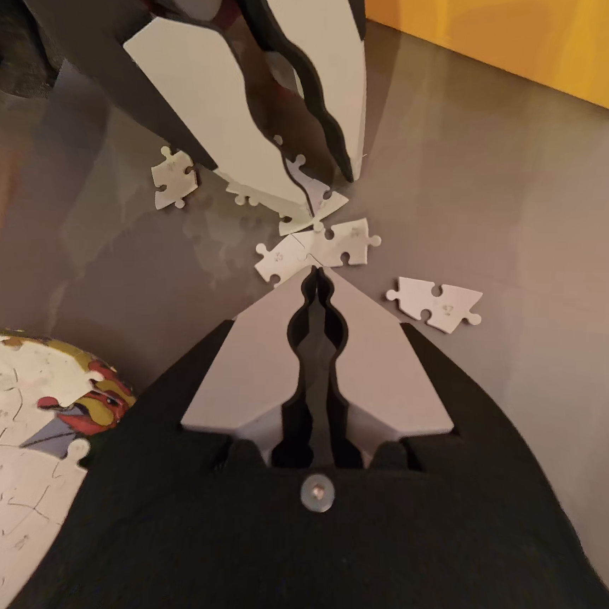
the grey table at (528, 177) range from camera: 14 centimeters
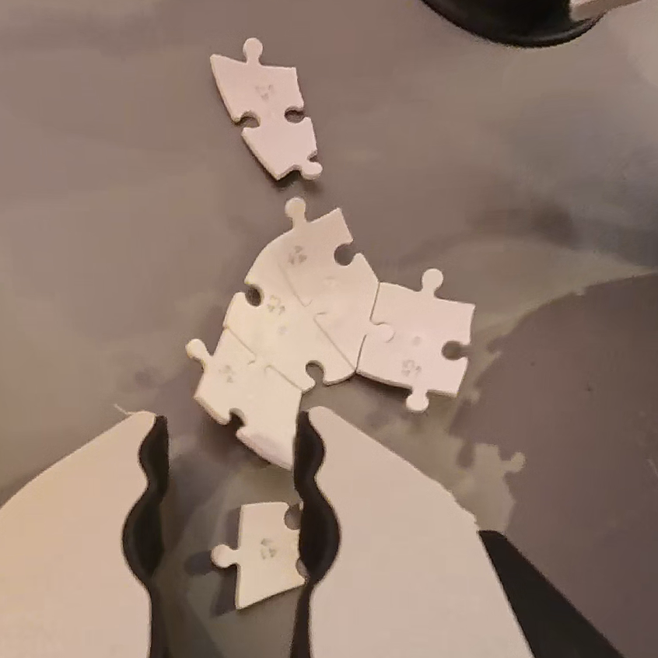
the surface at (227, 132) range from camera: 19 centimeters
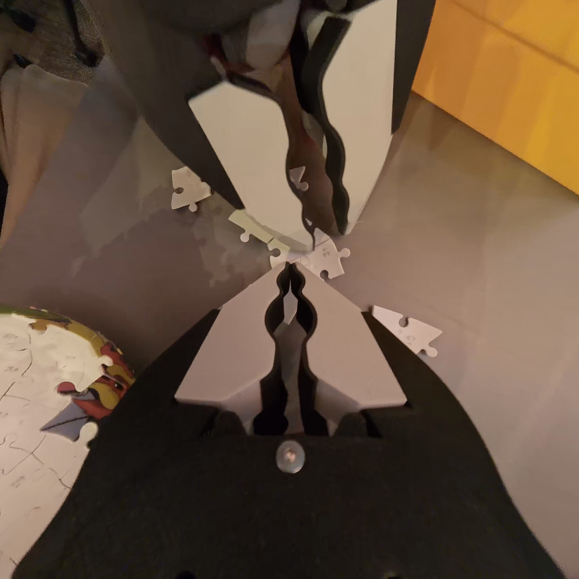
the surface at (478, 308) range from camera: 14 centimeters
